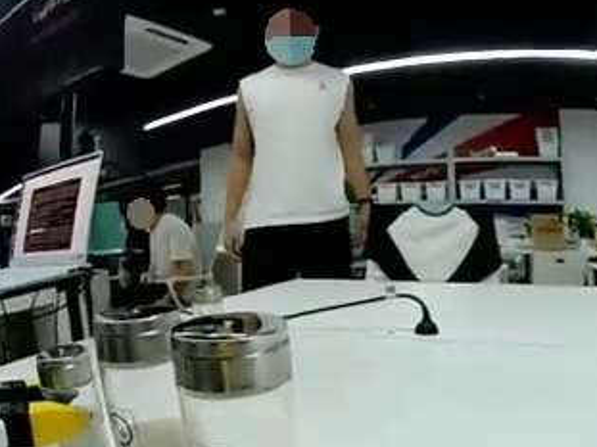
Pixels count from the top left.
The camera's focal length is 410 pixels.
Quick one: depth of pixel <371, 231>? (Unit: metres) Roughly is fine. 1.4
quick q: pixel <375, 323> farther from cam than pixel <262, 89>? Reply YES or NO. NO
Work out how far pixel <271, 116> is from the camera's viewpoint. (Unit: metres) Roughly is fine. 1.3
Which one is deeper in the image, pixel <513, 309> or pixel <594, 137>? pixel <594, 137>
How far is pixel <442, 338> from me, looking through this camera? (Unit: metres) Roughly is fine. 0.5
